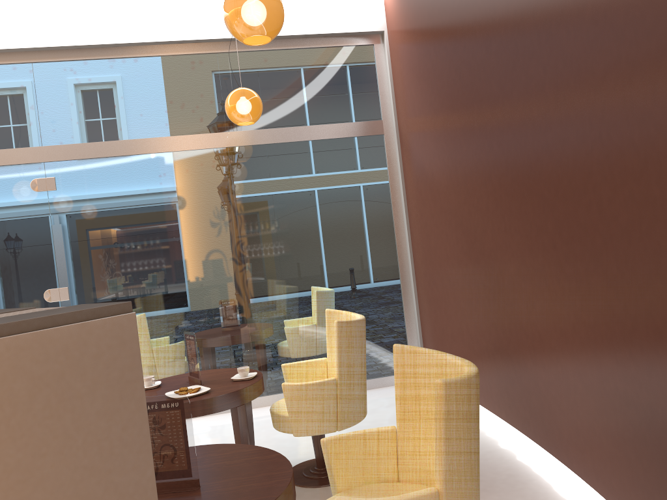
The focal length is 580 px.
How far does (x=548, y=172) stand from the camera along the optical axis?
300cm

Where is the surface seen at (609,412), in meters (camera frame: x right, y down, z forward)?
(1.26, 0.74, 2.63)

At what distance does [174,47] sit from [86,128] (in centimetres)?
111

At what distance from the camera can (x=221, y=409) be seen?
131 inches

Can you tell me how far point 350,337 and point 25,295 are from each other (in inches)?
130

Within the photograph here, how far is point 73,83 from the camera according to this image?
5.25m

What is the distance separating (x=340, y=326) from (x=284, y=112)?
2848 millimetres

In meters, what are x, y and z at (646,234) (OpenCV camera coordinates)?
(1.16, -0.06, 2.13)

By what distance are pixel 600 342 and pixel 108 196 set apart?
14.2 ft

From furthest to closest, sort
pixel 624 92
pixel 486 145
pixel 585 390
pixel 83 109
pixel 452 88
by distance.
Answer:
1. pixel 83 109
2. pixel 452 88
3. pixel 486 145
4. pixel 585 390
5. pixel 624 92

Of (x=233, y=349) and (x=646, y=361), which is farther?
(x=233, y=349)

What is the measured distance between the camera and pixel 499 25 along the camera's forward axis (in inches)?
134

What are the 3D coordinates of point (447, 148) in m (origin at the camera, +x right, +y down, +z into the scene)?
(0.90, -0.79, 4.53)

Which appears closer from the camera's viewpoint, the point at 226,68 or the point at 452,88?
the point at 452,88

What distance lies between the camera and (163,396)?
2.02 meters

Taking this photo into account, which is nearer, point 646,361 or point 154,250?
point 646,361

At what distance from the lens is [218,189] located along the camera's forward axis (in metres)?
5.47

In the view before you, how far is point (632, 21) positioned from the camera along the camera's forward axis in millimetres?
2053

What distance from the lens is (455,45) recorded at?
13.6 feet

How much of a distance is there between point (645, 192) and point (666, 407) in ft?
2.62

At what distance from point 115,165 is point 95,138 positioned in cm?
30

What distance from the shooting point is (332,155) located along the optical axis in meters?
5.67

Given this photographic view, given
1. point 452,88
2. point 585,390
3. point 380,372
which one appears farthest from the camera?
point 380,372
